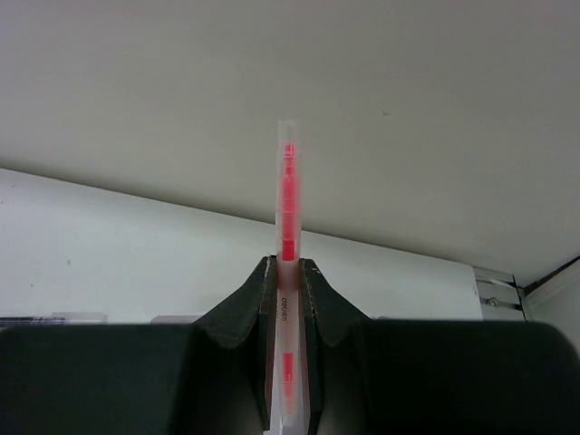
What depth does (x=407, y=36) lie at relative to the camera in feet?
0.75

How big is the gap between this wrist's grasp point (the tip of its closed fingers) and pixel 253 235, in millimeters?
250

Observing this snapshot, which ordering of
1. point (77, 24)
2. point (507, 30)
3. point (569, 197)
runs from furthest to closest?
point (569, 197) > point (77, 24) > point (507, 30)

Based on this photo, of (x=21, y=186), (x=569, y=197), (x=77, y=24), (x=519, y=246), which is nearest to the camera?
(x=77, y=24)

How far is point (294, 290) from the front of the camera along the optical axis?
139 millimetres

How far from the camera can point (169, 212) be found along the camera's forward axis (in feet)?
1.28

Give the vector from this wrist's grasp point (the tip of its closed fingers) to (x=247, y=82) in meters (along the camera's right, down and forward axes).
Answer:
(-0.029, -0.121, 0.120)

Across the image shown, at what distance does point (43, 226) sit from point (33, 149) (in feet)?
0.26

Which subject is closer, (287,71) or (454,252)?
(287,71)

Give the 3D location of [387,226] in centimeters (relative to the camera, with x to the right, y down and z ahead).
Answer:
(11.1, 1.1, 39.5)

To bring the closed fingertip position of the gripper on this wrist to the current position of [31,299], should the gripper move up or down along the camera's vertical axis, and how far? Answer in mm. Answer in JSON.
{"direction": "down", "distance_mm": 54}

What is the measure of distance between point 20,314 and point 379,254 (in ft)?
1.16

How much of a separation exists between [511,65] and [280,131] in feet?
0.56

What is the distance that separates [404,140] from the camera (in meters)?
0.30

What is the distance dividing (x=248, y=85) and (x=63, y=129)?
19.1cm

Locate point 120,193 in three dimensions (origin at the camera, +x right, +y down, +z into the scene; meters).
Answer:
(-0.184, -0.025, 0.393)

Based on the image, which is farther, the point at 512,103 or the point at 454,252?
the point at 454,252

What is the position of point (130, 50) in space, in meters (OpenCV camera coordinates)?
(-0.114, -0.121, 0.258)

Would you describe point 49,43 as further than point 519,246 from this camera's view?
No

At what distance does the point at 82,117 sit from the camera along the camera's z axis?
1.039 feet

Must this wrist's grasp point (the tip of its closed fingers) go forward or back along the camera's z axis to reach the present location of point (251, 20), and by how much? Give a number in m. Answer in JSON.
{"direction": "forward", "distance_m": 0.082}

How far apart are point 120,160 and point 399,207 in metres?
0.29

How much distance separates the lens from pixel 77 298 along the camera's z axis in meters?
0.32

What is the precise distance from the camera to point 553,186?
1.053 ft

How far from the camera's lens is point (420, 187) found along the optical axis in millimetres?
340

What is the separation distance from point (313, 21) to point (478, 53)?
0.361 feet

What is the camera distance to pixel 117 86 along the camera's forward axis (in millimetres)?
285
